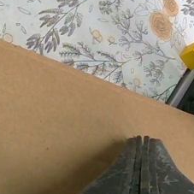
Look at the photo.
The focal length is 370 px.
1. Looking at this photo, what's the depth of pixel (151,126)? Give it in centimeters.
approx. 16.0cm
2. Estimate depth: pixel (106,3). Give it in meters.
approx. 0.421m
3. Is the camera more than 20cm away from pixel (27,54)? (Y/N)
N
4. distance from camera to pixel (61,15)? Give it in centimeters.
approx. 38.1cm
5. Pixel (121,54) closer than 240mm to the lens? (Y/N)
N
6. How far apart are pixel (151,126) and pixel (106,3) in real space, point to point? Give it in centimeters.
approx. 28.7cm
